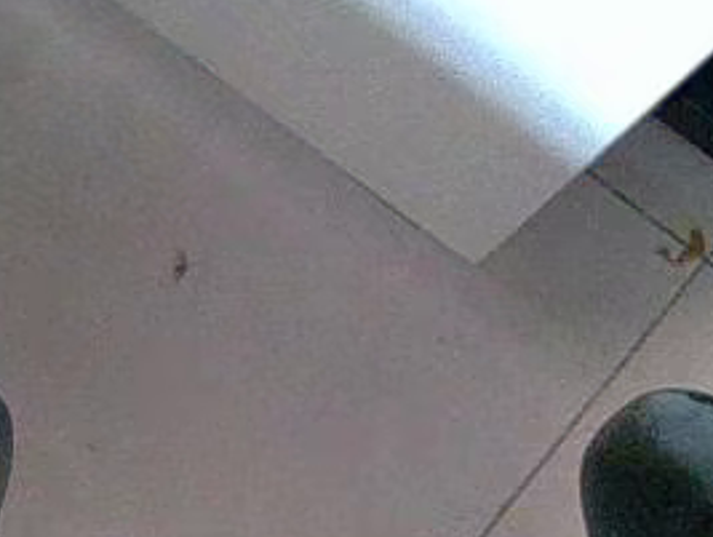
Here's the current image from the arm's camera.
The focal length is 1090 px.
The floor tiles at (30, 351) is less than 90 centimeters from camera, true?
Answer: yes
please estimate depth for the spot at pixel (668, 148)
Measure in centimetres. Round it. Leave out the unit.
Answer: 69
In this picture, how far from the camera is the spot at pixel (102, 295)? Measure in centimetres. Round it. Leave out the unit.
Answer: 68
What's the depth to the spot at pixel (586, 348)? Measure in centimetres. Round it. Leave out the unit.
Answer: 67
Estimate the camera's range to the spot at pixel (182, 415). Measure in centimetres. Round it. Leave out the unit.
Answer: 67
